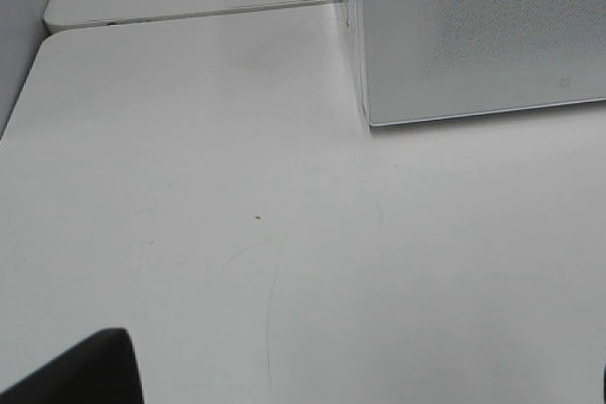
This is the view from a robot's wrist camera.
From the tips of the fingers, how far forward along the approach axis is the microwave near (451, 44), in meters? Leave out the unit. 0.369
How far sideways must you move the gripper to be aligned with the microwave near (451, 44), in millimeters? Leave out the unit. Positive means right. 65
